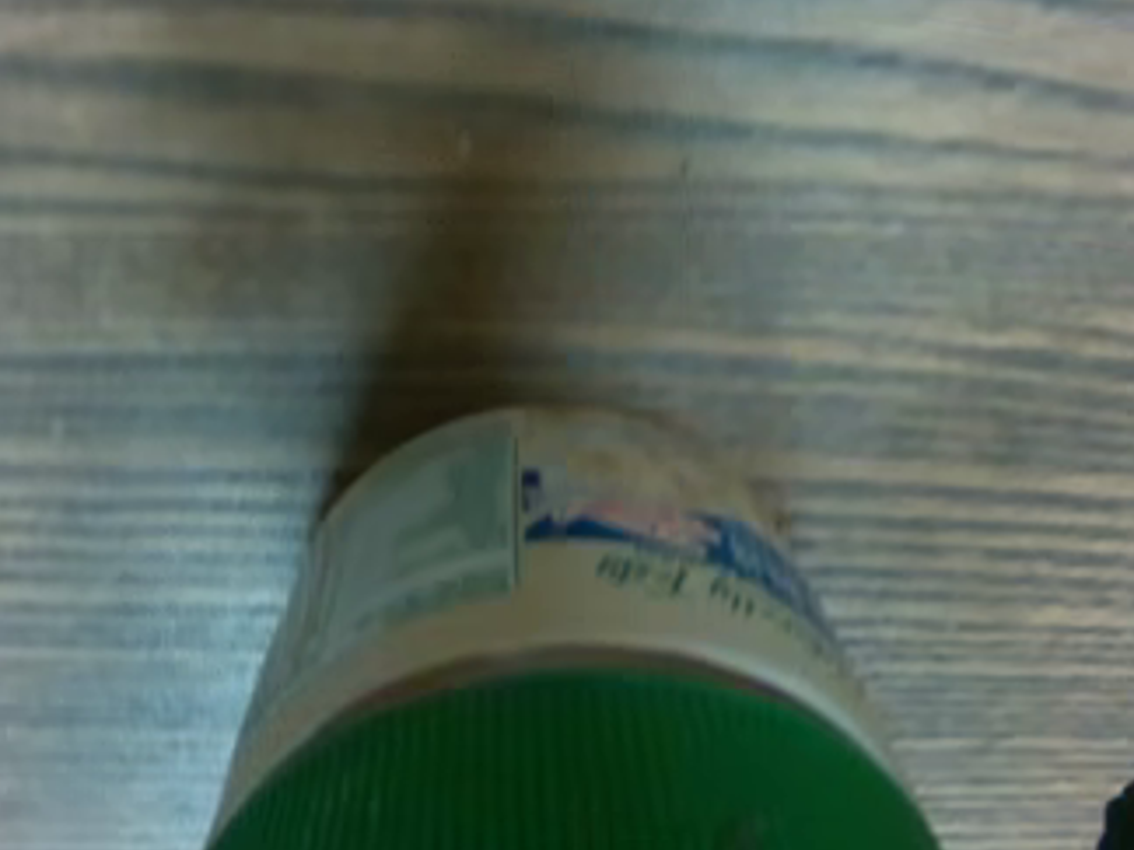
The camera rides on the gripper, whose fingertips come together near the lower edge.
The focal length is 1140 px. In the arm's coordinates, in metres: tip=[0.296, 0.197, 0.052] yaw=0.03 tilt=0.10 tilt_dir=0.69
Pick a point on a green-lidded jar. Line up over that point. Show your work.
Green-lidded jar: at (572, 841)
Where the gripper would land: (522, 523)
Offset right in the picture ≈ -0.001 m
Offset up in the picture ≈ 0.016 m (as if seen from straight overhead; perspective puts the point's pixel below the landing spot)
Picture right, in the arm's axes = (cos(yaw), sin(yaw)) = (cos(0.03), sin(0.03)) = (1.000, 0.030)
Picture up, in the arm's axes = (-sin(yaw), cos(yaw)) = (-0.030, 1.000)
Move = offset right * picture right + offset up * picture up = -0.001 * (1.000, 0.030) + 0.016 * (-0.030, 1.000) = (-0.001, 0.016) m
New position = tip + move = (0.296, 0.197) + (-0.001, 0.016) = (0.295, 0.213) m
Distance to move = sqrt((-0.001)^2 + 0.016^2) = 0.016 m
Lined up before moving (within 0.02 m)? 0.016 < 0.02, so yes
